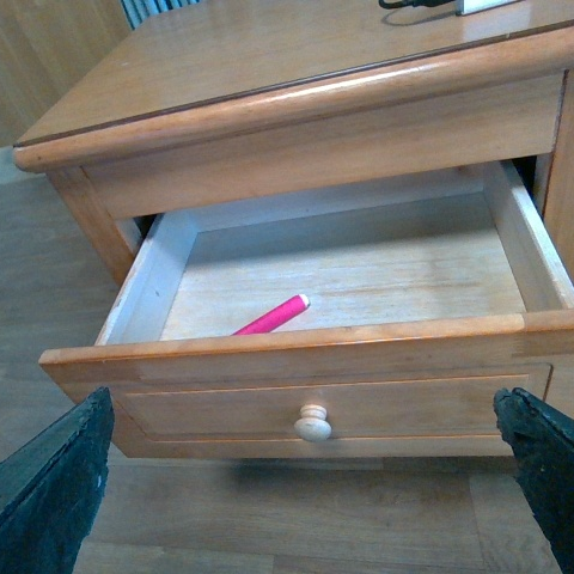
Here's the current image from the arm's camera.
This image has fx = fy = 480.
Question: how far left right up down to get on the honey-brown wooden drawer near (x=331, y=408)
Answer: Right by 40 mm, down by 162 mm

Question: How far away from the viewer does the honey-brown wooden drawer near (x=331, y=408) sit?
Answer: 326 mm

Question: How far forward until the jaws are level with the bright pink marker near (x=272, y=313)?
Answer: 303 mm

